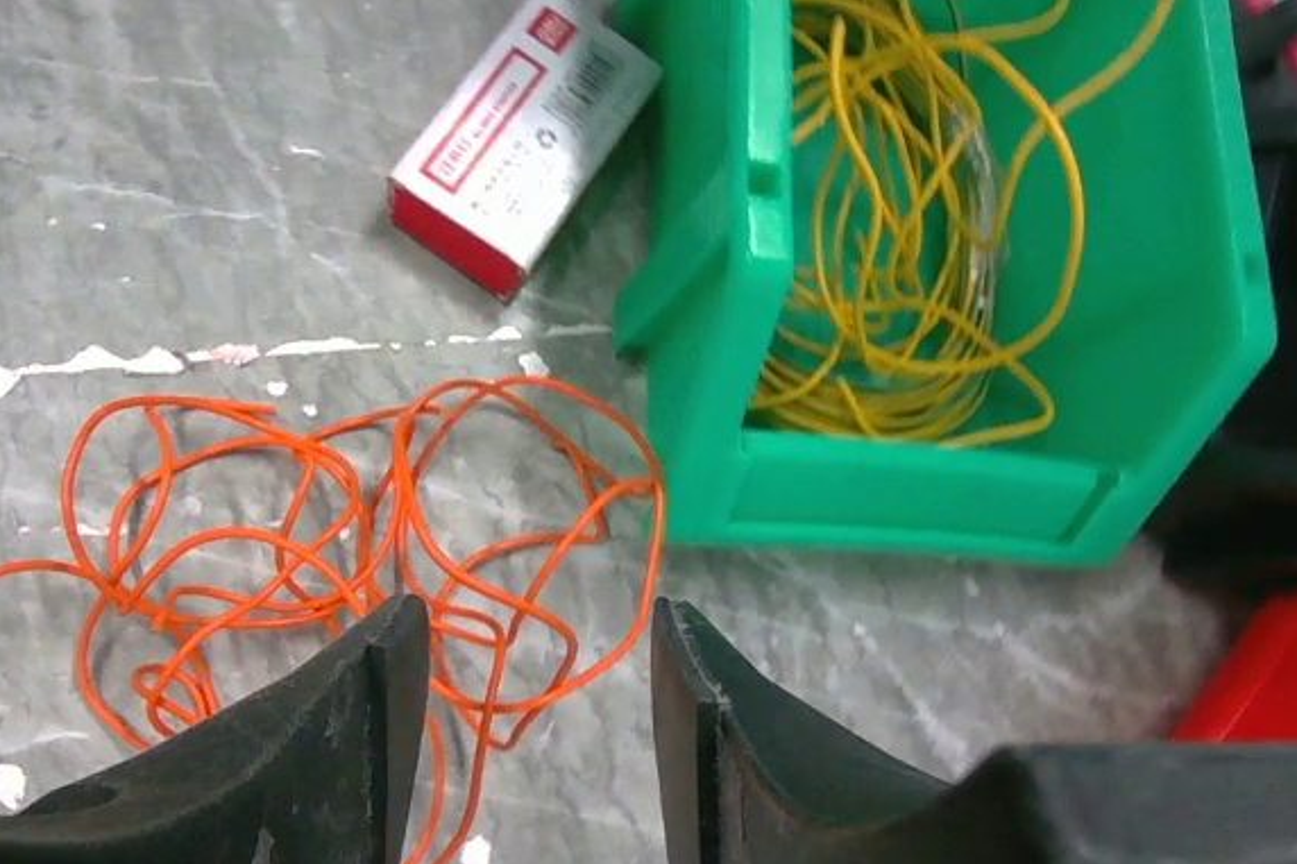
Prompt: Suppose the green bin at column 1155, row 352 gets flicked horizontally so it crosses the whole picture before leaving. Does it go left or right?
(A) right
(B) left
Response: (B) left

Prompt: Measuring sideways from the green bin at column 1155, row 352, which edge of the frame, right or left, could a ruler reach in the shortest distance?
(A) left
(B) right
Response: (B) right

